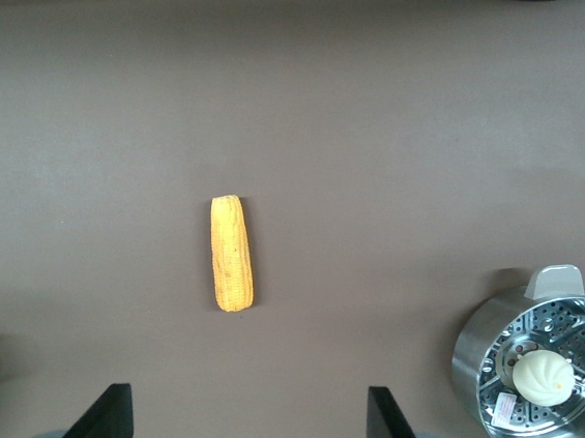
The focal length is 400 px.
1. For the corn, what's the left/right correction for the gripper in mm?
48 mm to the left
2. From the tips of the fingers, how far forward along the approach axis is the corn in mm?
366 mm
